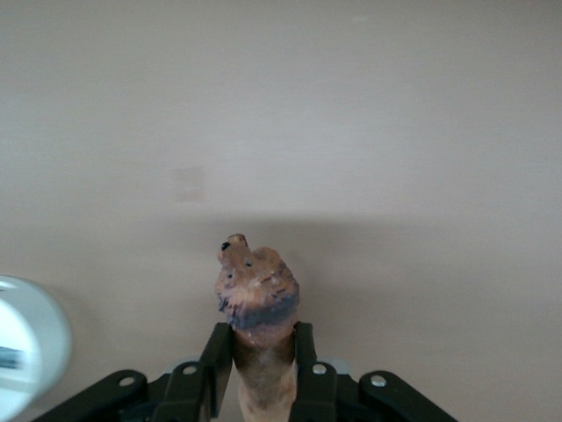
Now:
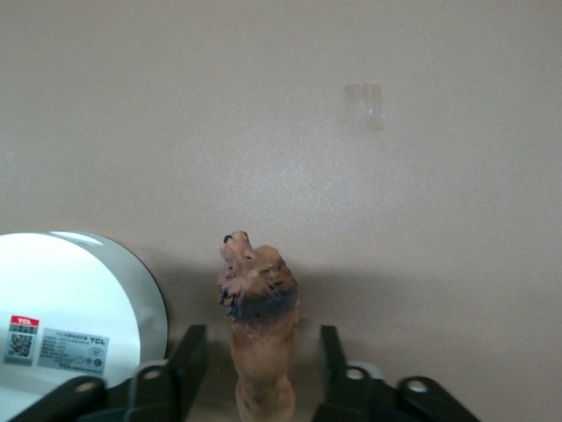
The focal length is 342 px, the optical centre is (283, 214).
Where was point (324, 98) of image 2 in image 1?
[156, 180]
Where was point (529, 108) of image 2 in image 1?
[300, 183]
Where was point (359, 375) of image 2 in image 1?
on the gripper
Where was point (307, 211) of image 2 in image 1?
[149, 258]
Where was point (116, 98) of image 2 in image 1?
[15, 183]
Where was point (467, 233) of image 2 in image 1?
hidden
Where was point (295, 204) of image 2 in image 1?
[141, 254]
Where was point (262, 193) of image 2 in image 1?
[119, 247]
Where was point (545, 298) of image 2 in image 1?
[310, 313]
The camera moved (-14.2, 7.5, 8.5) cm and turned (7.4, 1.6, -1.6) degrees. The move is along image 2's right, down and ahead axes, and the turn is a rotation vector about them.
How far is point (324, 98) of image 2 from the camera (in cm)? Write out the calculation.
Match in image 1: (156, 180)
Lens distortion: small
With the camera's turn undone = (156, 180) rotated by (-7.4, -1.6, 1.6) degrees = (146, 220)
Disparity in x = 146 − 324 = -178 px
Pixels from centre = 146 − 283 = -137 px
Depth = (focal length × move right − pixels from centre × move ahead) / disparity = (342 × (-14.2) − (-137) × 8.5) / (-178) = (-4856.4 − (-1164.5)) / (-178) = -3691.9 / (-178) = 20.7 cm
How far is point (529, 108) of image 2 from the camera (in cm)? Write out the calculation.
Match in image 1: (300, 183)
Lens distortion: small
With the camera's turn undone = (300, 183) rotated by (-7.4, -1.6, 1.6) degrees = (291, 228)
Disparity in x = 291 − 529 = -238 px
Pixels from centre = 291 − 283 = 8 px
Depth = (focal length × move right − pixels from centre × move ahead) / disparity = (342 × (-14.2) − 8 × 8.5) / (-238) = (-4856.4 − 68) / (-238) = -4924.4 / (-238) = 20.7 cm
